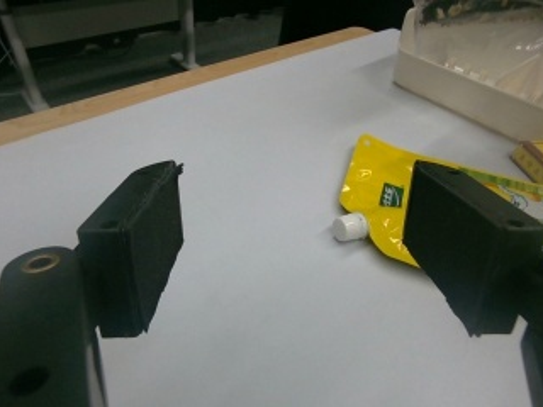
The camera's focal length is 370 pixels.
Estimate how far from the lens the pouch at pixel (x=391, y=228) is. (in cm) 29.5 cm
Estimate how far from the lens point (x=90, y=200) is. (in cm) 29.9 cm
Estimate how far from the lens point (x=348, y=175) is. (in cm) 34.2 cm
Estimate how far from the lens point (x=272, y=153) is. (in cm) 37.2 cm
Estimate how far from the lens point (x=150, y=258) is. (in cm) 8.3 cm
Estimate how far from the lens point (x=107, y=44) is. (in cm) 201.9 cm
